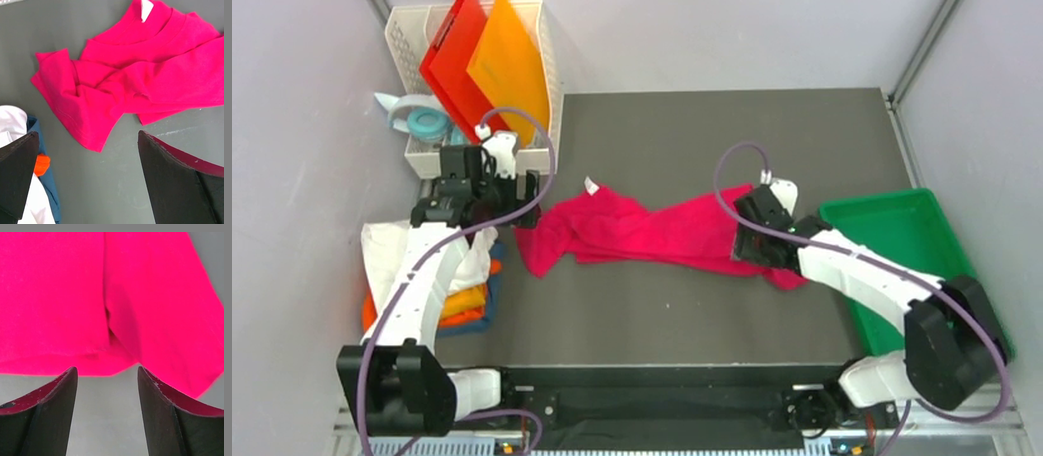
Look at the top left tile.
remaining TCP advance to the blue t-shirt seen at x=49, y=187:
0.015 m
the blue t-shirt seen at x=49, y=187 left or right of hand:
Left
